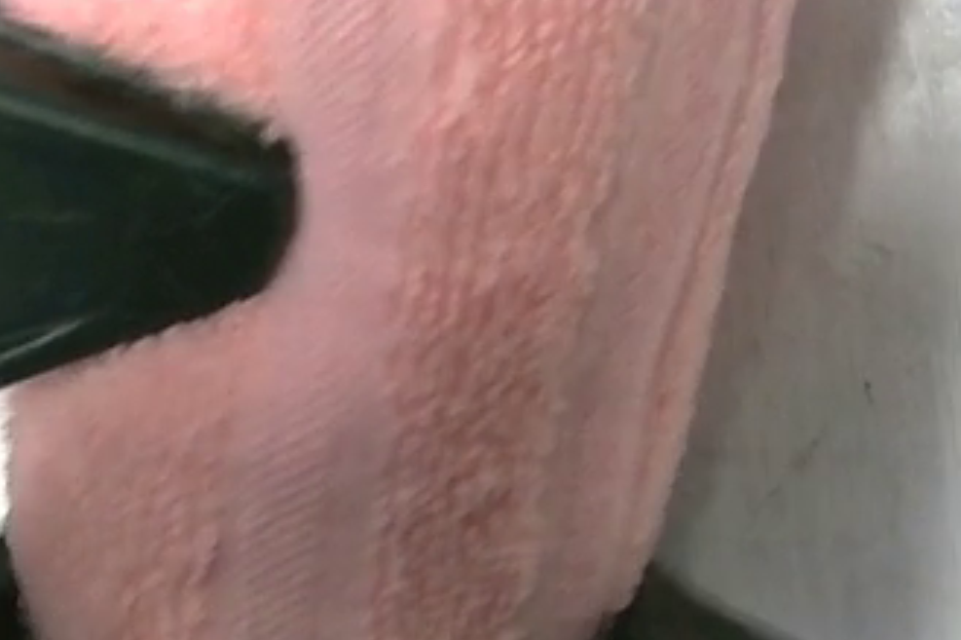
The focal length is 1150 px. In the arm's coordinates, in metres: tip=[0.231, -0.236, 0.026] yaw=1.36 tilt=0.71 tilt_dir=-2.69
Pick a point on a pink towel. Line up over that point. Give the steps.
Pink towel: pixel (398, 413)
Where the gripper would land: (323, 528)
Offset right in the picture ≈ 0.029 m
Offset up in the picture ≈ 0.033 m
Picture right, in the arm's axes = (cos(yaw), sin(yaw)) = (cos(1.36), sin(1.36)) = (0.209, 0.978)
Picture up, in the arm's axes = (-sin(yaw), cos(yaw)) = (-0.978, 0.209)
Move = offset right · picture right + offset up · picture up = 0.029 · (0.209, 0.978) + 0.033 · (-0.978, 0.209) = (-0.026, 0.035) m
Target = tip + move = (0.231, -0.236) + (-0.026, 0.035) = (0.205, -0.201) m
Distance to move = √((-0.026)² + 0.035²) = 0.044 m
Lined up to begin with (within 0.02 m)? 0.044 ≥ 0.02, so no
